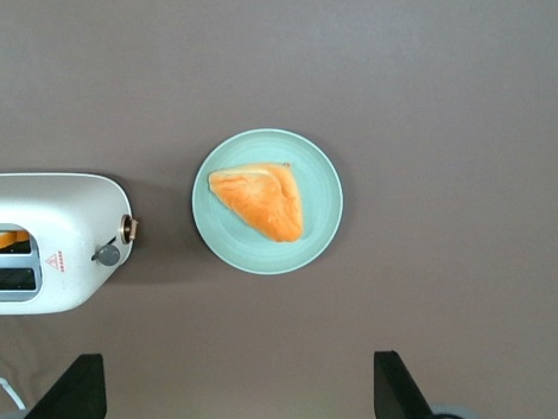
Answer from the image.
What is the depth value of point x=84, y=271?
49.0 cm
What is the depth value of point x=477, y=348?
69.7 cm
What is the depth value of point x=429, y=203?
63.7 cm
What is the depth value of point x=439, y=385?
71.3 cm
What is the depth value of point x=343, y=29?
57.4 cm
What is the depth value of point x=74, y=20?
56.7 cm
